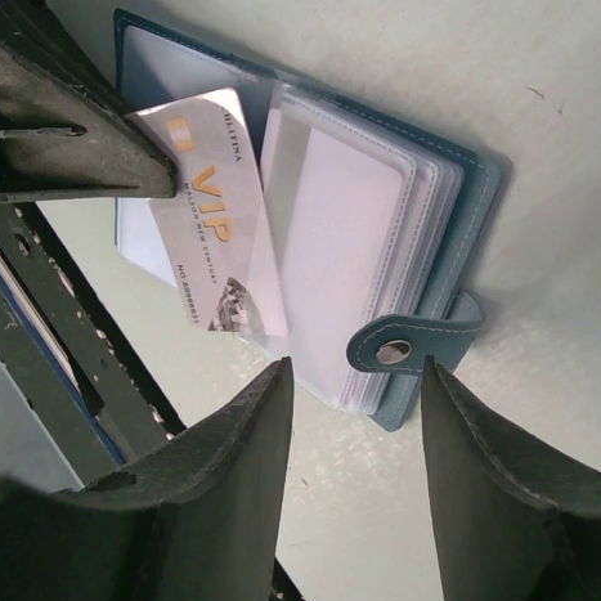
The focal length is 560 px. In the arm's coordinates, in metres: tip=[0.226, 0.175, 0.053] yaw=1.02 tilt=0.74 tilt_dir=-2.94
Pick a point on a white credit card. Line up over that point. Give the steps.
White credit card: pixel (210, 219)
Going straight down, the gripper lands at: (356, 371)
Gap right in the picture ≈ -0.081 m
Gap up in the picture ≈ 0.027 m
Picture right, in the arm's axes = (cos(yaw), sin(yaw)) = (cos(1.02), sin(1.02)) = (0.523, 0.852)
Picture up, in the arm's axes = (-sin(yaw), cos(yaw)) = (-0.852, 0.523)
Move = gap right * picture right + gap up * picture up = -0.081 * (0.523, 0.852) + 0.027 * (-0.852, 0.523) = (-0.065, -0.055) m
Target = tip + move = (0.226, 0.175) + (-0.065, -0.055) = (0.161, 0.120) m
Distance to move = sqrt((-0.065)^2 + (-0.055)^2) = 0.085 m
Lined up to begin with (within 0.02 m)? 0.085 >= 0.02, so no
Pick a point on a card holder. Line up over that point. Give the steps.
Card holder: pixel (173, 64)
Going straight down, the gripper lands at: (356, 371)
Gap right in the picture ≈ -0.093 m
Gap up in the picture ≈ 0.079 m
Picture right, in the arm's axes = (cos(yaw), sin(yaw)) = (cos(1.02), sin(1.02)) = (0.523, 0.852)
Picture up, in the arm's axes = (-sin(yaw), cos(yaw)) = (-0.852, 0.523)
Move = gap right * picture right + gap up * picture up = -0.093 * (0.523, 0.852) + 0.079 * (-0.852, 0.523) = (-0.116, -0.038) m
Target = tip + move = (0.226, 0.175) + (-0.116, -0.038) = (0.110, 0.137) m
Distance to move = sqrt((-0.116)^2 + (-0.038)^2) = 0.122 m
Lined up to begin with (within 0.02 m)? 0.122 >= 0.02, so no
